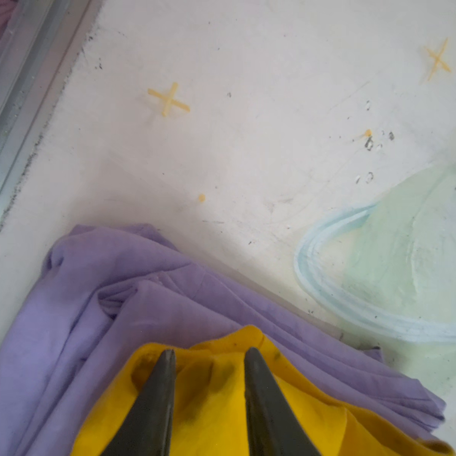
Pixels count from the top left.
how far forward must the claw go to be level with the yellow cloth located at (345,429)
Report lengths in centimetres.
Still 1.0 cm.

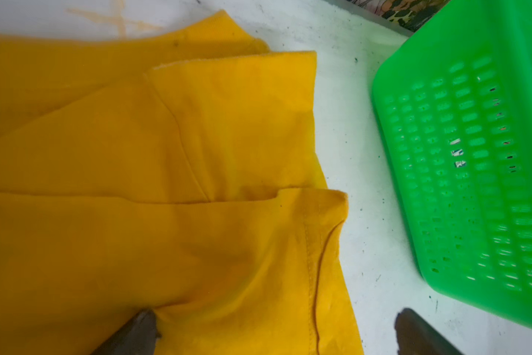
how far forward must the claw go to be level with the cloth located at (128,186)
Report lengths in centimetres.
Still 2.9 cm.

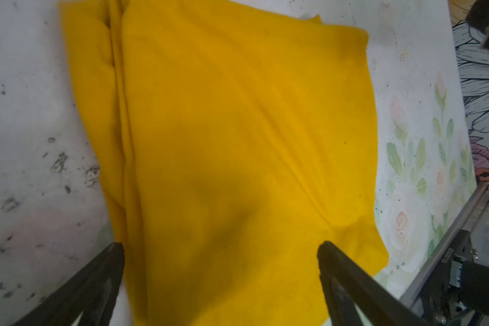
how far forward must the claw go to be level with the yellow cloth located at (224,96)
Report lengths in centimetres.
Still 5.9 cm.

